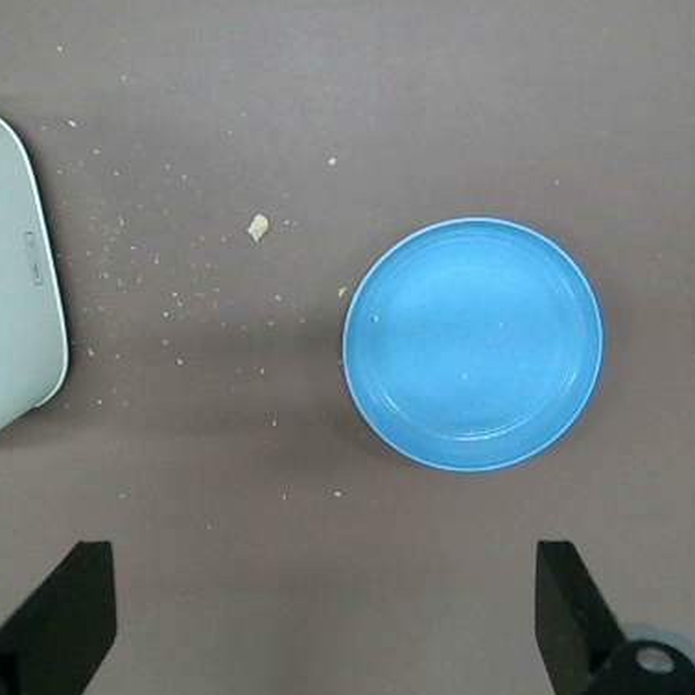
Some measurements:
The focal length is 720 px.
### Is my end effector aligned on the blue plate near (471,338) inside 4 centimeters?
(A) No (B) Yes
A

